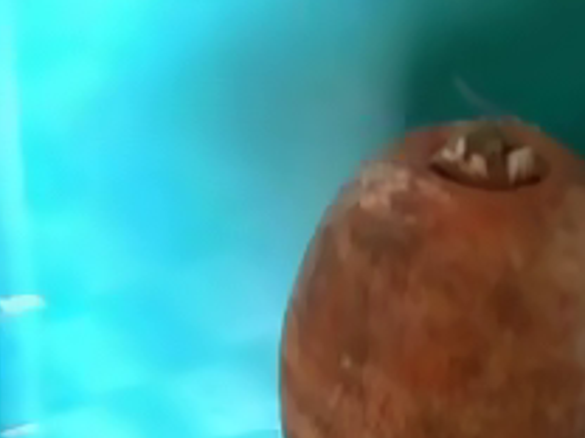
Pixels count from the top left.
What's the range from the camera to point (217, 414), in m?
~0.127m.

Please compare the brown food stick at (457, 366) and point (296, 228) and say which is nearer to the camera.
The brown food stick at (457, 366).

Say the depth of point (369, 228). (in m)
~0.068m.

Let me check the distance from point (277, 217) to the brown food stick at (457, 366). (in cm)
~4.4cm.

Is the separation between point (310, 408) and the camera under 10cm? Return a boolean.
True

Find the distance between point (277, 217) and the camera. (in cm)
~10.5cm.

